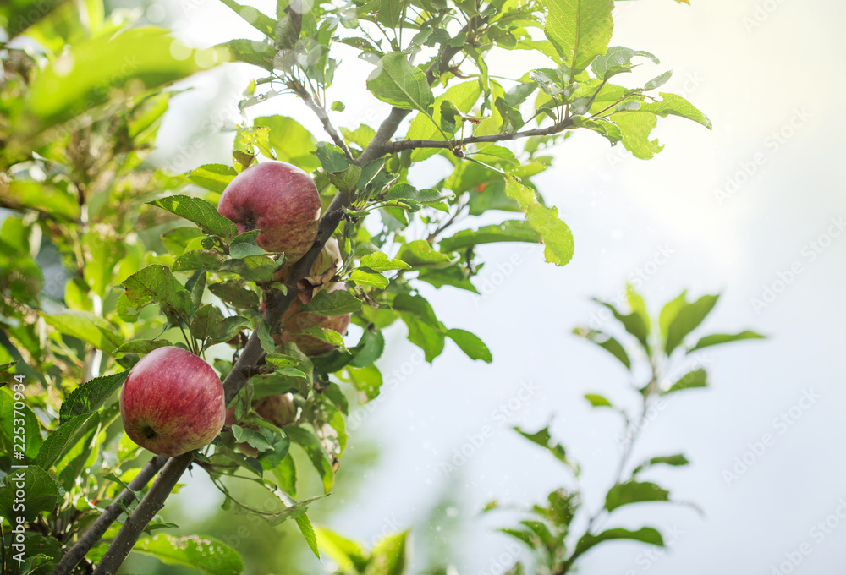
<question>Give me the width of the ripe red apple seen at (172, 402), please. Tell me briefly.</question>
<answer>Maybe 6.9 centimeters.</answer>
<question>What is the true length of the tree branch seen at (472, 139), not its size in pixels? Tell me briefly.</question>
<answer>I'd say 13.5 centimeters.</answer>
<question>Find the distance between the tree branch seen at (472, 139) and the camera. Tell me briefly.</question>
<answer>Depth: 48.6 centimeters.</answer>
